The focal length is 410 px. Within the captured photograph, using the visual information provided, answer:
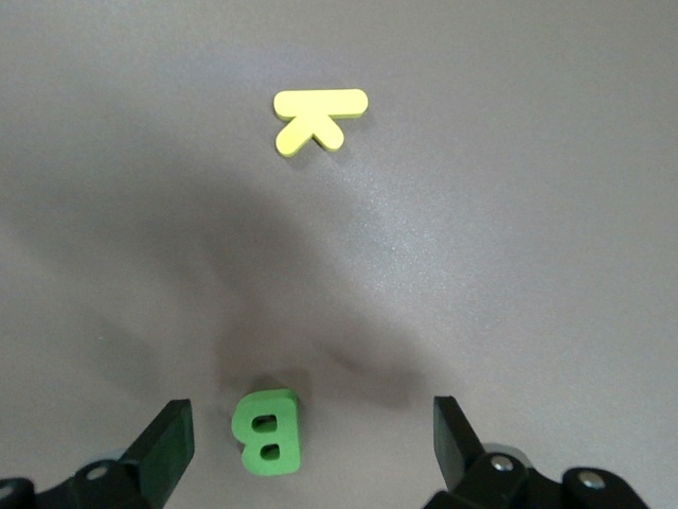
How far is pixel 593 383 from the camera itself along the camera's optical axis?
0.568ft

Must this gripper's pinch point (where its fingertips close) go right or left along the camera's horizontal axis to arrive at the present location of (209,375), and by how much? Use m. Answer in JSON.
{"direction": "left", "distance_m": 0.040}

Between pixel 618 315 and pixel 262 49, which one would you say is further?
pixel 618 315

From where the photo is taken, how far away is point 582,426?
0.175 meters

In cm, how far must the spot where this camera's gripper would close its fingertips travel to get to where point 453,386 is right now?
5.7

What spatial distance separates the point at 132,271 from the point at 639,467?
227 millimetres

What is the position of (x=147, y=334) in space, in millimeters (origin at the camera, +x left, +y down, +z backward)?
(73, 29, -153)

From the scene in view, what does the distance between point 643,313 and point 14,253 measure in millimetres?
248

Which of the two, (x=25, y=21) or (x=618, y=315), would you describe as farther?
(x=618, y=315)

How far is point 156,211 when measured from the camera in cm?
14.9

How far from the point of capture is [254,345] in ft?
0.516

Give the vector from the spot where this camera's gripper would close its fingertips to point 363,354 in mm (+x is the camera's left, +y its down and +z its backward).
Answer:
(-20, -21, 2)

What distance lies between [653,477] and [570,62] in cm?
18.2

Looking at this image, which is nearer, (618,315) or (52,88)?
(52,88)

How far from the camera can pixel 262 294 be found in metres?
0.156

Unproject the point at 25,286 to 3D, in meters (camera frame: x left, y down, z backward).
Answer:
(0.114, 0.011, -0.147)

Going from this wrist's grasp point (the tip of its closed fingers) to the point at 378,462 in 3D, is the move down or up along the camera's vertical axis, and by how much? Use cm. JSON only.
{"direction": "down", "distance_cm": 2.5}

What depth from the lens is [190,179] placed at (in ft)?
0.490

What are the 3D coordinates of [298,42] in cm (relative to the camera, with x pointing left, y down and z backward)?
(1.6, -7.8, -14.9)

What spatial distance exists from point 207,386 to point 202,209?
68 mm

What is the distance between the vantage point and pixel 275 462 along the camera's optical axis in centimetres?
15.3

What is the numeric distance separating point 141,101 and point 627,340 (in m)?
0.216

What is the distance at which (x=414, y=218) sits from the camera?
15.9 cm

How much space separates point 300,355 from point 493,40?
142mm

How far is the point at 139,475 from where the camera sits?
11.2cm
